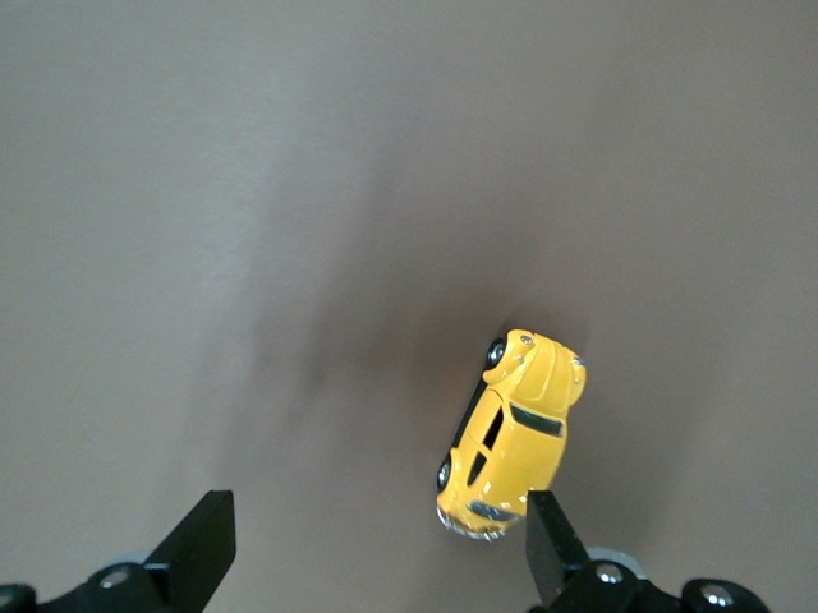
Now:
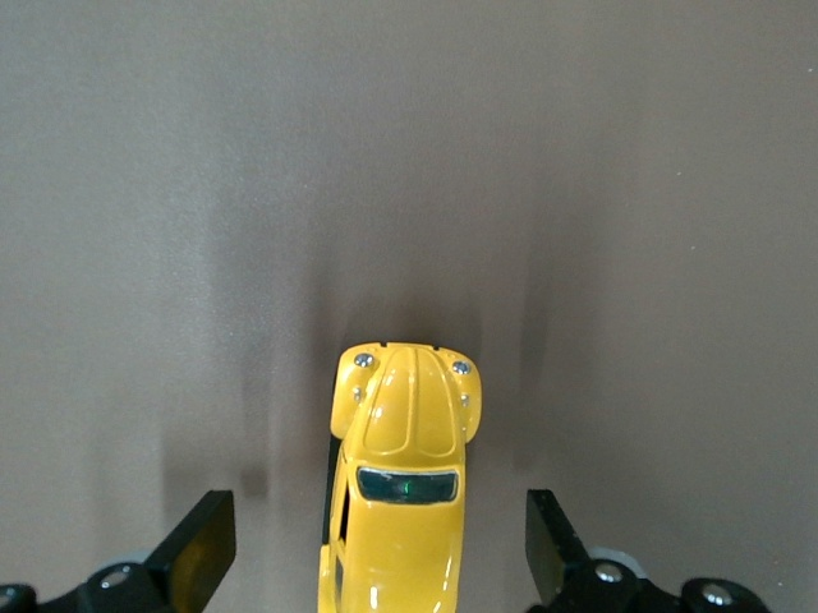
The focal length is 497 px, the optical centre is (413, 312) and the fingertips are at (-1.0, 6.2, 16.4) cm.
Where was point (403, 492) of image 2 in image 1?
[533, 424]
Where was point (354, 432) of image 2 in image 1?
[510, 381]
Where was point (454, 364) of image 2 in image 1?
[574, 358]
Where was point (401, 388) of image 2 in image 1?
[545, 364]
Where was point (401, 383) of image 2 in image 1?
[546, 361]
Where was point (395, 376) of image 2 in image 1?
[543, 355]
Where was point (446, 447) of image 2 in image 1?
[560, 406]
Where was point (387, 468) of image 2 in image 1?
[525, 408]
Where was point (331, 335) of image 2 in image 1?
[499, 316]
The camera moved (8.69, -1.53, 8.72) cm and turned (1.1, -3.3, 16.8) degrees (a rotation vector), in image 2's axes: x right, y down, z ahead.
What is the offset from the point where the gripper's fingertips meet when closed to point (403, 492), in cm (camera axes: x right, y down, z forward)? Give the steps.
Match in image 1: (533, 424)
Lens distortion: small
Corrected for the turn = (533, 424) rotated by (-1.1, 3.3, -16.8) degrees = (593, 391)
Shift in x = 593 − 403 = 190 px
Pixels from centre = 593 − 413 = 180 px
Depth = (focal length × move right − pixels from centre × move ahead) ÷ shift = (497 × 8.69 − 180 × 8.72) ÷ 190 = (4318.93 − 1569.6) ÷ 190 = 2749.33 ÷ 190 = 14.5 cm
Right of the camera = (x − centre x) × depth ÷ focal length = (403 − 413) × 14.5 ÷ 497 = -0.3 cm
Down from the camera = (y − centre y) × depth ÷ focal length = (492 − 312) × 14.5 ÷ 497 = 5.3 cm
Offset = (right, down, depth) − fingertips = (-0.3, 5.3, 14.5) − (-1.0, 6.2, 16.4) = (0.7, -0.9, -1.9) cm
Between the fingers? maybe
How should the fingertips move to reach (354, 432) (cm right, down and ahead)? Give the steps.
Match in image 1: (510, 381)
Lens distortion: small
Corrected for the turn = (510, 381) rotated by (-1.1, 3.3, -16.8) degrees = (558, 356)
Shift in x = 558 − 354 = 204 px
Pixels from centre = 558 − 413 = 145 px
Depth = (focal length × move right − pixels from centre × move ahead) ÷ shift = (497 × 8.69 − 145 × 8.72) ÷ 204 = (4318.93 − 1264.4) ÷ 204 = 3054.53 ÷ 204 = 15.0 cm
Right of the camera = (x − centre x) × depth ÷ focal length = (354 − 413) × 15.0 ÷ 497 = -1.8 cm
Down from the camera = (y − centre y) × depth ÷ focal length = (432 − 312) × 15.0 ÷ 497 = 3.6 cm
Offset = (right, down, depth) − fingertips = (-1.8, 3.6, 15.0) − (-1.0, 6.2, 16.4) = (-0.8, -2.6, -1.4) cm
Between the fingers? no
